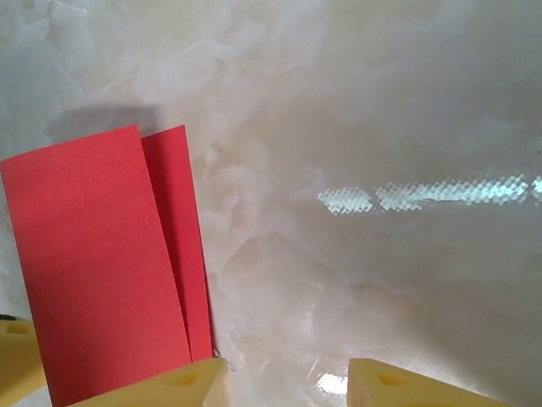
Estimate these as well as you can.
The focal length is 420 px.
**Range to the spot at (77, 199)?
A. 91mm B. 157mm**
B

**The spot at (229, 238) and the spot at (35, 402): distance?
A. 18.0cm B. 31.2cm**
A

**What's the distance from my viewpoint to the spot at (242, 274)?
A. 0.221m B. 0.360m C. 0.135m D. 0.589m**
C

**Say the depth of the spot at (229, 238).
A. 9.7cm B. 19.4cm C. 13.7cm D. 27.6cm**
C

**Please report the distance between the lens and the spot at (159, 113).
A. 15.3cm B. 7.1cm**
A

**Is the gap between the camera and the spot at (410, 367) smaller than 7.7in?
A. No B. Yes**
B

